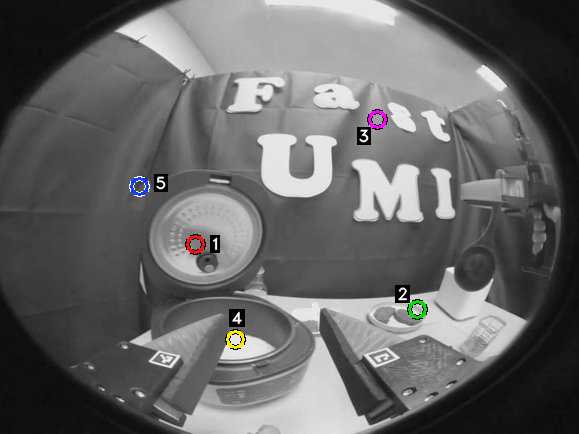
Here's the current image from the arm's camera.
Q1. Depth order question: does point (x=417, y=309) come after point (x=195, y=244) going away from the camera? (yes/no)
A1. yes

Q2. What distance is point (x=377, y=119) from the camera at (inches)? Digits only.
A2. 33.0

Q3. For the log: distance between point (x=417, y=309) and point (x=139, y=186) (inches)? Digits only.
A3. 52.2

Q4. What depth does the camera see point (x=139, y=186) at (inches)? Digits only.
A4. 27.7

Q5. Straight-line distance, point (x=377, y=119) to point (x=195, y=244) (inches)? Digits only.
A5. 41.9

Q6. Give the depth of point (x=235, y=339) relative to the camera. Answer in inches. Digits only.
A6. 13.8

